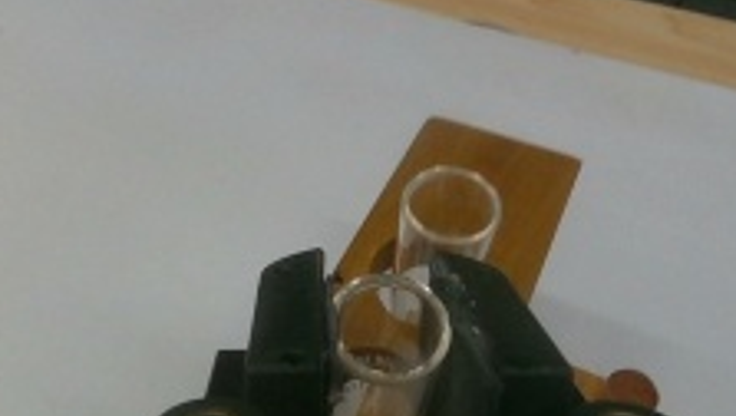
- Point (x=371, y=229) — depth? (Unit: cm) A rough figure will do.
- 13 cm
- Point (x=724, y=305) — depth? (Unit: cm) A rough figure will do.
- 24 cm
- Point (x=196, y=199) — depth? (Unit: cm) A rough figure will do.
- 27 cm
